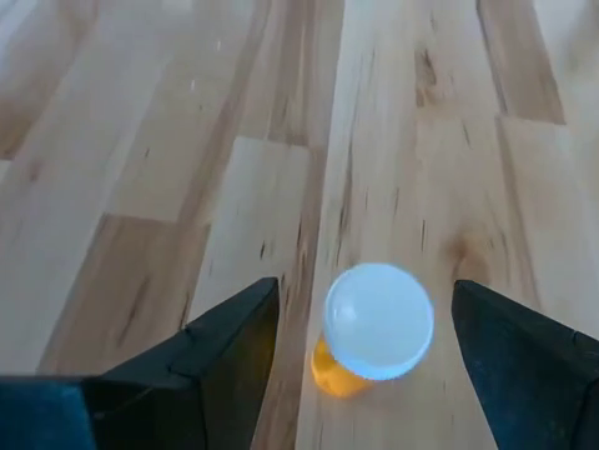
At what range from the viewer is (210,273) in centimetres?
16.1

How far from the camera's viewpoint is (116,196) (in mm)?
175

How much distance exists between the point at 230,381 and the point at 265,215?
4.28 inches

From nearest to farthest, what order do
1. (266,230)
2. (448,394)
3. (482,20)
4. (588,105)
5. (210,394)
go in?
(210,394)
(448,394)
(266,230)
(588,105)
(482,20)

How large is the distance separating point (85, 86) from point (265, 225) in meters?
0.116

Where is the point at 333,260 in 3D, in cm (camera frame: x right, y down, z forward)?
(1.4, 1.5, 16.5)

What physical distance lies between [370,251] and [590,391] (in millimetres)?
114

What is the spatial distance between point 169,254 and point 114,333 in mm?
34

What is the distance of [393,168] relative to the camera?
19.0cm

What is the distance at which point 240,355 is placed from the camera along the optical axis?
74mm

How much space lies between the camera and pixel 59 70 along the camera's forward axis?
20.9cm

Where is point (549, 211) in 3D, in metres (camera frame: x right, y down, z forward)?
(0.120, -0.006, 0.183)

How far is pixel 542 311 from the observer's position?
15.8 centimetres

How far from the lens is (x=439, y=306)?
0.158 meters

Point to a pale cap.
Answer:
(374,328)

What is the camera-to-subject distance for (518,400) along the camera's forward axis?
7.3cm

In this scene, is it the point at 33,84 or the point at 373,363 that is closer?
the point at 373,363

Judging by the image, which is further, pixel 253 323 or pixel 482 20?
pixel 482 20
